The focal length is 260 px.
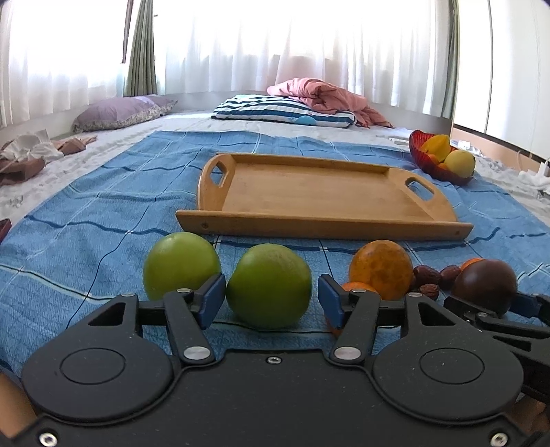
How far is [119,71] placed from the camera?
4.155ft

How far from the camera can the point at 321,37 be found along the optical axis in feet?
4.65

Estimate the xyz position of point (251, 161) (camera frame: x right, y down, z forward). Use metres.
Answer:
(-0.042, -0.105, 0.479)

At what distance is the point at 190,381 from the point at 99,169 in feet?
1.70

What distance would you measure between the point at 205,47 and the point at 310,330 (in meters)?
1.85

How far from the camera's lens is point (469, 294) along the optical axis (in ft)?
0.49

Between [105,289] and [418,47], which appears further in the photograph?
[418,47]

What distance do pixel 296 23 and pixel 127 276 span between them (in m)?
1.82

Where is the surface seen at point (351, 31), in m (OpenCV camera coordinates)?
(0.535, -1.277, 1.375)

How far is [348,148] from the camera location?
26.95 inches

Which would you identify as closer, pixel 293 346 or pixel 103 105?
pixel 293 346

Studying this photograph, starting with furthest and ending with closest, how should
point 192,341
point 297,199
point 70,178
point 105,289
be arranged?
point 70,178 > point 297,199 > point 105,289 > point 192,341

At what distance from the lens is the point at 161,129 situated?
92.7 centimetres

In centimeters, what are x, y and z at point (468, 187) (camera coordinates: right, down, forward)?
(49.9, -7.5, 51.5)

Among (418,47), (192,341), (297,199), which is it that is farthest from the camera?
(418,47)

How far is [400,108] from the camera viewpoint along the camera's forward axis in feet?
5.28

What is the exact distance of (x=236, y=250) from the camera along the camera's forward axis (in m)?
0.25

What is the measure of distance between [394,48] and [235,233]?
191.1cm

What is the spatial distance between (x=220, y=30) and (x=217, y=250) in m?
1.75

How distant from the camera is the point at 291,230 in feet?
0.87

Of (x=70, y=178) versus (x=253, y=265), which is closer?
(x=253, y=265)

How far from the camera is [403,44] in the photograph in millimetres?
1380

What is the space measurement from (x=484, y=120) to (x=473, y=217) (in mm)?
1373
